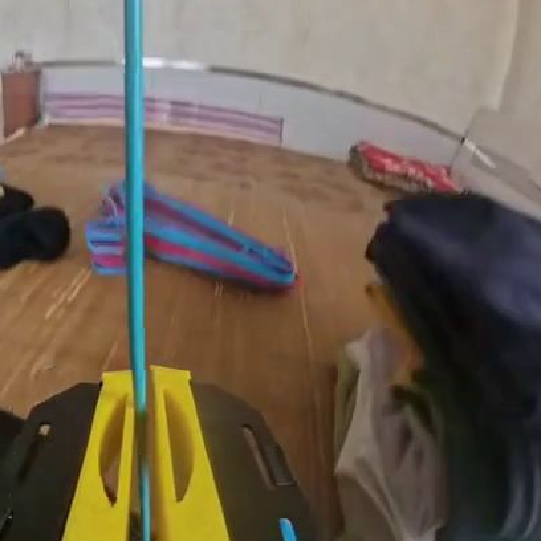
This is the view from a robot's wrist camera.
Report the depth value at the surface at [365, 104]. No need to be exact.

226 cm

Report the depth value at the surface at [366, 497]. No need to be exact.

32 cm

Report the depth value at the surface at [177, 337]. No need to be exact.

52 cm

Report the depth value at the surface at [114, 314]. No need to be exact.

52 cm

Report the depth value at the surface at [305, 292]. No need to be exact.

76 cm

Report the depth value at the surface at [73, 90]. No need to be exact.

207 cm

